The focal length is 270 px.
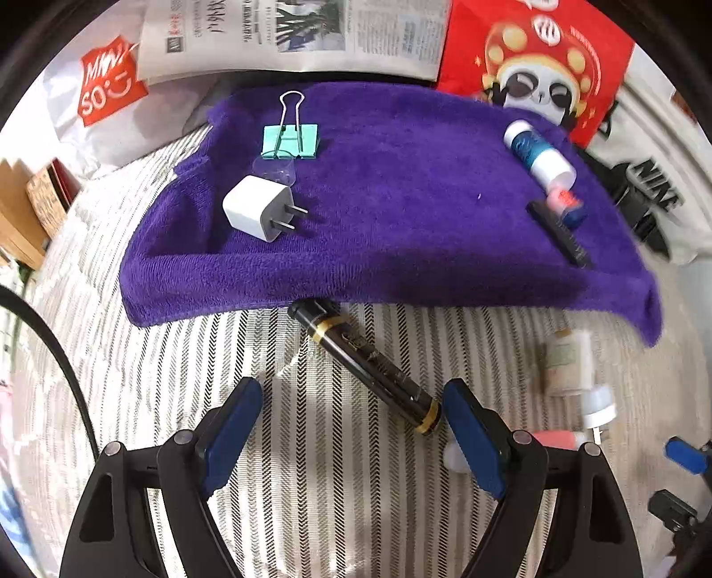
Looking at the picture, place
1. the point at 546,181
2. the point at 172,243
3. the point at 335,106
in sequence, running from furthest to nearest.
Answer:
the point at 335,106 > the point at 546,181 > the point at 172,243

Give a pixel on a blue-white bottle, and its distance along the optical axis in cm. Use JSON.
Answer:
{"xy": [536, 153], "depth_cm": 16.6}

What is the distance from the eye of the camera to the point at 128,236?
0.16 metres

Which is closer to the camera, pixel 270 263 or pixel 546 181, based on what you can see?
pixel 270 263

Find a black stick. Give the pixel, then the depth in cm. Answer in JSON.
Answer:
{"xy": [559, 234], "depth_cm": 14.8}

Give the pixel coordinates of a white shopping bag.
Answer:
(103, 102)

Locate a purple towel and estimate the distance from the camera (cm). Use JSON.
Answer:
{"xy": [400, 208], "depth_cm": 15.8}

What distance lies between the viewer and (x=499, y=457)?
0.202ft

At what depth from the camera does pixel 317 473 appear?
4.03 inches

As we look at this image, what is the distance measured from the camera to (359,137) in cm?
19.1

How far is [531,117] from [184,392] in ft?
1.24

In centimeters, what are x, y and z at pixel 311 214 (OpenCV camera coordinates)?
(-2.3, -5.6, 15.4)

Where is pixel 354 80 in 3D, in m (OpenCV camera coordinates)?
(0.003, -0.212, 0.188)

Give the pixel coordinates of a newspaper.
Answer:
(293, 33)

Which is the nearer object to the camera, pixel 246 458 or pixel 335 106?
pixel 246 458

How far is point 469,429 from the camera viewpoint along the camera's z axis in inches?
3.25

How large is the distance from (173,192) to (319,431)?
0.14 meters

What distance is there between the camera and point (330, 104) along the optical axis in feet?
0.64

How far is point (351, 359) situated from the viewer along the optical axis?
0.11 meters

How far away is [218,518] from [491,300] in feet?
0.56

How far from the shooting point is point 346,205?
158 millimetres

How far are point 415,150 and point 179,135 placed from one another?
246mm

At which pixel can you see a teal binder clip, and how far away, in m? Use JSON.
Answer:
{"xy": [292, 140], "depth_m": 0.170}
